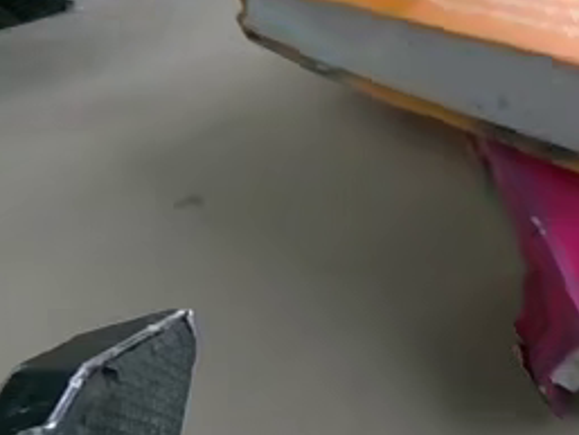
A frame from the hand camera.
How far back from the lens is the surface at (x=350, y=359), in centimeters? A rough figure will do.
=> 21 centimeters
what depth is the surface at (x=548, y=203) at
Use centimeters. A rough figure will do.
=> 20 centimeters
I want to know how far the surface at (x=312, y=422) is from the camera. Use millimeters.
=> 196 millimeters
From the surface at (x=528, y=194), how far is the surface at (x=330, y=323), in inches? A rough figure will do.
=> 2 inches
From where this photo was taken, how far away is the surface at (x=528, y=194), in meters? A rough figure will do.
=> 0.21 meters
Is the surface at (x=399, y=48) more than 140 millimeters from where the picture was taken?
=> yes
